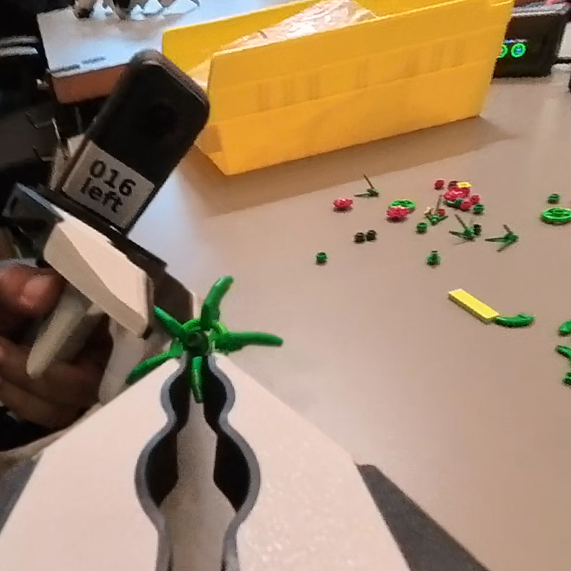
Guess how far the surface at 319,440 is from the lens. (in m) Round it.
0.10 m
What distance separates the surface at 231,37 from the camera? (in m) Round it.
0.69 m
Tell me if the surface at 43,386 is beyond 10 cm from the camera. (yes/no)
yes
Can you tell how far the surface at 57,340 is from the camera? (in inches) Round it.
7 in
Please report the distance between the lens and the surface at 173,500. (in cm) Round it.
21 cm
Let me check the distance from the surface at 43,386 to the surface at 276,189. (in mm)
321 mm
